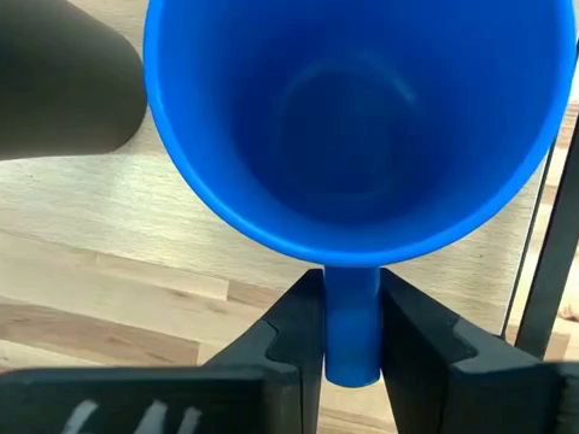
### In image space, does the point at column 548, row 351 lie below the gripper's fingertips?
yes

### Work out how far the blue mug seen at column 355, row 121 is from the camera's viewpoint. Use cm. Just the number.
13.7

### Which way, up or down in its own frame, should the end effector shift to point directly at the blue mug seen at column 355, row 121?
up

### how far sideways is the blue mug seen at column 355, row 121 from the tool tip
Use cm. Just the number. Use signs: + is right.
0.3

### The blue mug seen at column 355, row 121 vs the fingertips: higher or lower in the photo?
higher

